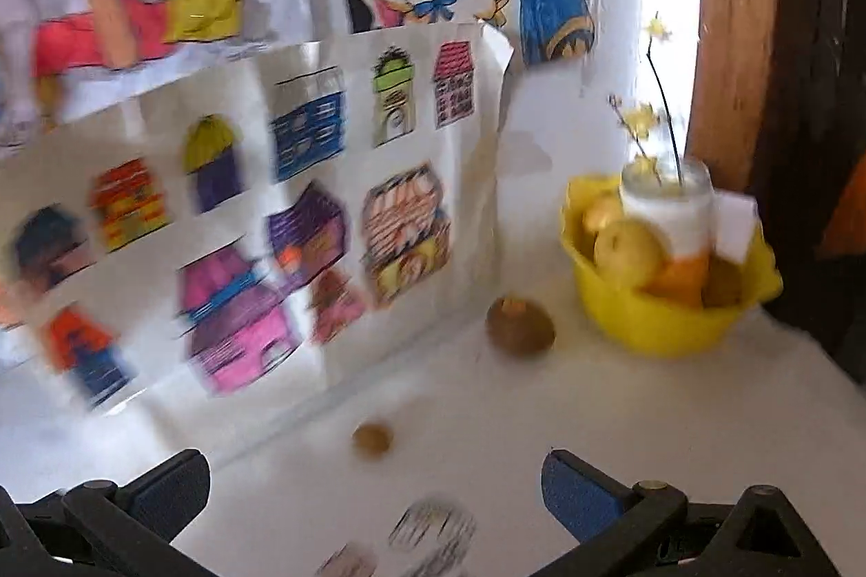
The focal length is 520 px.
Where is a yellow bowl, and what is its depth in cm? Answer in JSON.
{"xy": [658, 327], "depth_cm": 38.1}
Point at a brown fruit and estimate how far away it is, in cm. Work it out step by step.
Position in the image: (520, 327)
Endpoints: (486, 327), (554, 327)
Apparent size = 554 - 486 = 68 px
Actual size: about 6.1 cm
Depth = focal length * actual size / apparent size = 520 * 6.1 / 68 = 46.6 cm
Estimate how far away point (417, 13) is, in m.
0.287
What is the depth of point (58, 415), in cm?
30.0
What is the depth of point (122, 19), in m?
0.198
